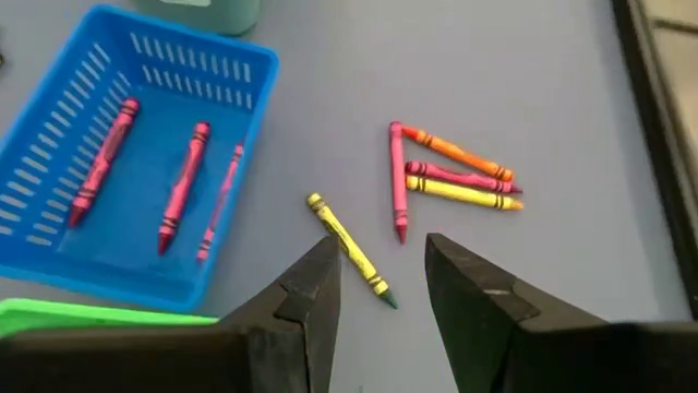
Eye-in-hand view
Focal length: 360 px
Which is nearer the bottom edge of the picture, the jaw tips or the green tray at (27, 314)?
The green tray at (27, 314).
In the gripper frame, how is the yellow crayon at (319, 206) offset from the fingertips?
29 mm to the left, 34 mm down, 120 mm forward.
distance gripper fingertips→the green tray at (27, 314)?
Approx. 155 mm.
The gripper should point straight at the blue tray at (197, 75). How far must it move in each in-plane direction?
108 mm to the left, 48 mm up.
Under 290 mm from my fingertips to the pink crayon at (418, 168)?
Yes.
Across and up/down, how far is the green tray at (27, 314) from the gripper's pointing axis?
146 mm to the left, 44 mm down.
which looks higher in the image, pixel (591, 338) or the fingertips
The fingertips.
